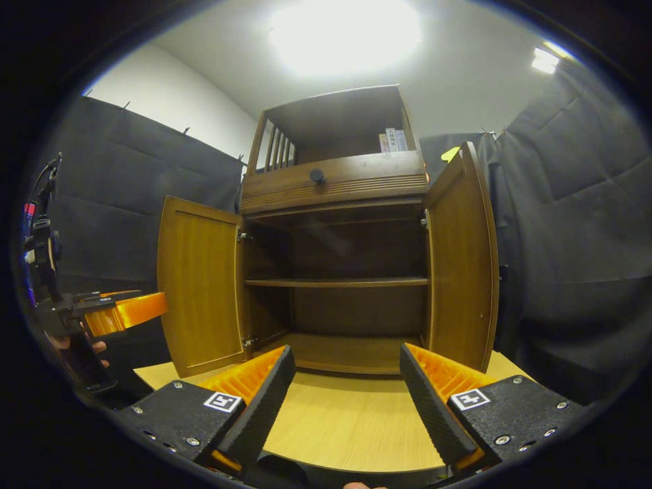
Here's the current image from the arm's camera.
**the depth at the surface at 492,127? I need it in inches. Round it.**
About 38in

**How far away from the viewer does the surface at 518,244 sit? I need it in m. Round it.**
About 0.68m

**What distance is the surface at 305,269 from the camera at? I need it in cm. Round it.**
About 93cm

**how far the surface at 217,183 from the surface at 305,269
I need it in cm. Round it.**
About 116cm

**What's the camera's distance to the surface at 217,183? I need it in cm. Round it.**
About 151cm

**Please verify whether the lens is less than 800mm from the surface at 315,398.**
Yes

